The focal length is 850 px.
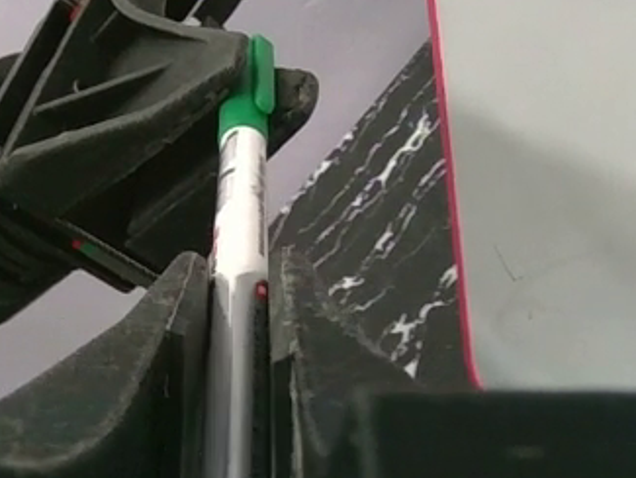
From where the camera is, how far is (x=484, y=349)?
406 millimetres

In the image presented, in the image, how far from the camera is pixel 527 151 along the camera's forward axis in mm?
322

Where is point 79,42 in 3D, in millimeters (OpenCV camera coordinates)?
(-73, -60, 251)

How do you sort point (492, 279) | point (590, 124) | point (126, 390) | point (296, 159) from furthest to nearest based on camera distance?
point (296, 159), point (492, 279), point (590, 124), point (126, 390)

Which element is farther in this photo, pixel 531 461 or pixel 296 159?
pixel 296 159

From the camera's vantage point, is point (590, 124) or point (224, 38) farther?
point (590, 124)

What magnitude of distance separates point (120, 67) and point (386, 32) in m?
0.545

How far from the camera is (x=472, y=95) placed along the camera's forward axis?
35.3 cm

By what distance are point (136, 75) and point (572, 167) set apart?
0.159m

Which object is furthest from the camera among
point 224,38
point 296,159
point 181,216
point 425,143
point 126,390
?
point 296,159

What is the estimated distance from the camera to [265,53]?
193 millimetres

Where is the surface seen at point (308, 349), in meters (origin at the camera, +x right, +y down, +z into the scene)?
(-0.001, 0.012, 0.096)

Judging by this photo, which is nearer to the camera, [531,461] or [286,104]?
[531,461]

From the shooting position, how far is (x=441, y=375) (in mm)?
486

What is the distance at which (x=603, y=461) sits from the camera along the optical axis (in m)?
0.034

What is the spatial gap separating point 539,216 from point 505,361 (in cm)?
8.7

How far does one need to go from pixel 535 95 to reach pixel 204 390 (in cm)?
22.7

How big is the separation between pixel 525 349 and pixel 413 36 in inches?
18.30

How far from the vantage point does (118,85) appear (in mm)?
218

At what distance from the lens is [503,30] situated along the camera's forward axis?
315 mm

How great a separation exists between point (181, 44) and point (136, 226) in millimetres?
51

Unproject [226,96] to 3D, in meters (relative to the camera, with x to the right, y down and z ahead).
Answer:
(-0.021, -0.032, 0.188)

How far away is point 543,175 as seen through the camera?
1.039 ft
